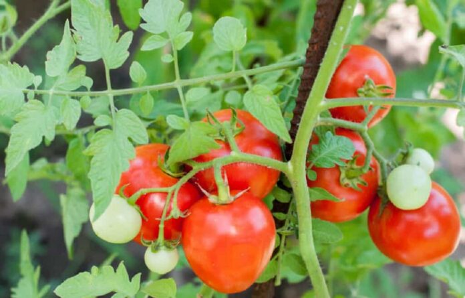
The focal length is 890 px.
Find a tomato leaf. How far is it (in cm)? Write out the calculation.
Location: (112, 156)
Opposite edges: (96, 217), (129, 110)
Span in pixels = sqrt((129 - 96)**2 + (217 - 110)**2) = 112 px
Actual span ~ 7.0 cm
Depth = focal length * actual span / span in pixels = 890 * 7.0 / 112 = 55.6 cm
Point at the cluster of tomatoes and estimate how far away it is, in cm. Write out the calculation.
Location: (250, 219)
Opposite edges: (93, 222), (437, 185)
Span in pixels = sqrt((437 - 93)**2 + (222 - 185)**2) = 346 px
Actual span ~ 24.6 cm
Depth = focal length * actual span / span in pixels = 890 * 24.6 / 346 = 63.3 cm
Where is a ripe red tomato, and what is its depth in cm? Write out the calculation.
Location: (228, 242)
Opposite edges: (207, 284), (252, 197)
Span in pixels = sqrt((252 - 207)**2 + (284 - 197)**2) = 98 px
Actual span ~ 6.6 cm
Depth = focal length * actual span / span in pixels = 890 * 6.6 / 98 = 59.9 cm
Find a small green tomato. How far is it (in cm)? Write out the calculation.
Location: (117, 221)
Opposite edges: (90, 223), (141, 219)
Span in pixels = sqrt((141 - 90)**2 + (223 - 219)**2) = 51 px
Actual span ~ 3.5 cm
Depth = focal length * actual span / span in pixels = 890 * 3.5 / 51 = 61.1 cm
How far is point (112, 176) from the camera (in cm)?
54.6
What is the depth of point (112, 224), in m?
0.600
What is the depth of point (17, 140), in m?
0.565
